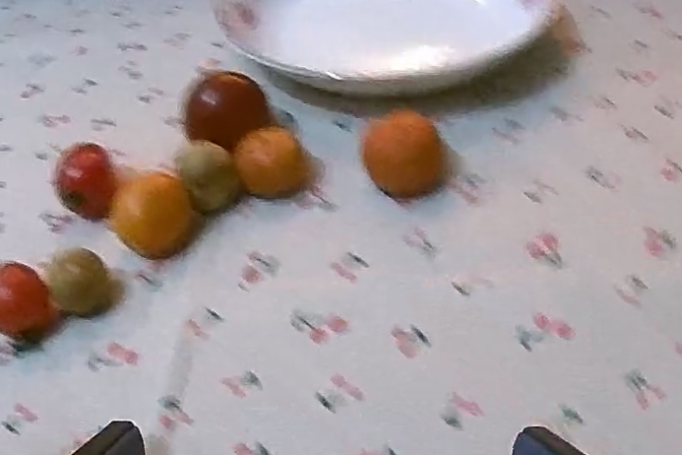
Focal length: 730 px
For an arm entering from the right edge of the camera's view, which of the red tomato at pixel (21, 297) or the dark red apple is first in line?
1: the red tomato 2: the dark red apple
2: the dark red apple
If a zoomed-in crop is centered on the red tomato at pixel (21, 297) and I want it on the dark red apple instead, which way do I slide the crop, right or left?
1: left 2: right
2: right
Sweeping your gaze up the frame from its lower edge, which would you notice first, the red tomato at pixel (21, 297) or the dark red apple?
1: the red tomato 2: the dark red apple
1: the red tomato
